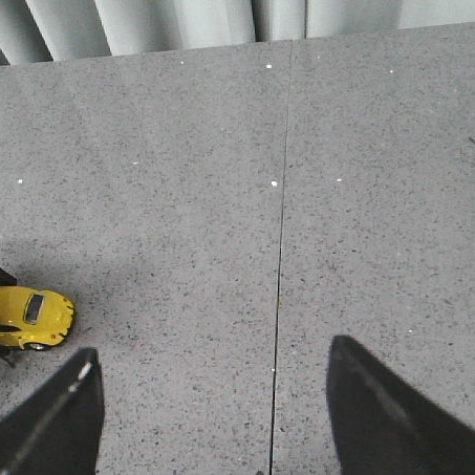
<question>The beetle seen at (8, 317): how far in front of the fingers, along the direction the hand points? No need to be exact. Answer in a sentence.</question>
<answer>Along where the gripper points, the separation between its tips and the beetle seen at (8, 317) is 0.25 metres.</answer>
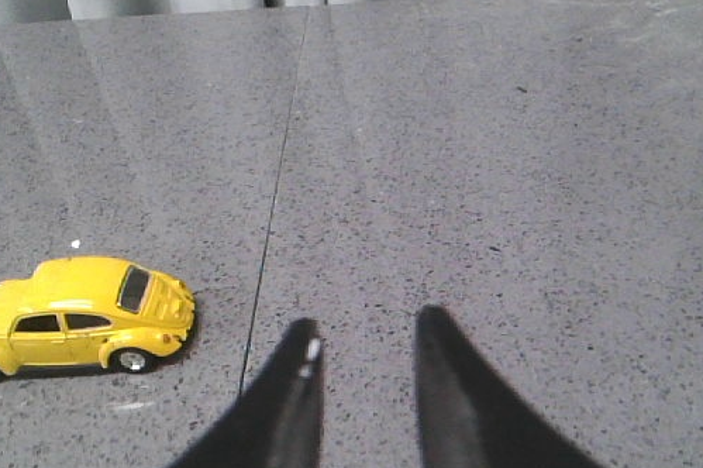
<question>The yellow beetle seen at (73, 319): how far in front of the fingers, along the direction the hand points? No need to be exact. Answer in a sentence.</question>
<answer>Along where the gripper points, the separation between its tips and the yellow beetle seen at (73, 319) is 0.16 metres.</answer>
